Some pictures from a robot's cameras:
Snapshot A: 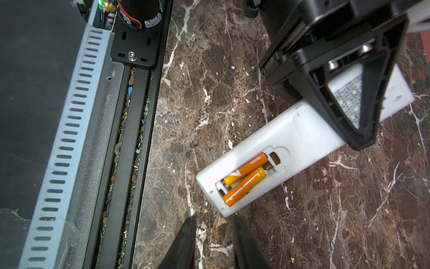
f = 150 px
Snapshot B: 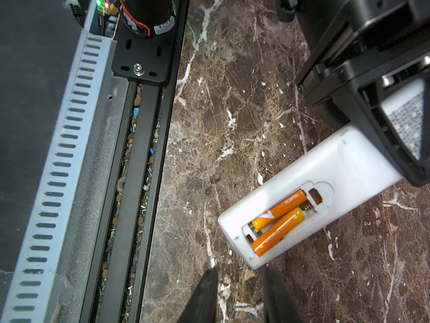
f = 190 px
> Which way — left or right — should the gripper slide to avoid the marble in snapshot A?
left
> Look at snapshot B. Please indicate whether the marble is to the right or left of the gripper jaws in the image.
right
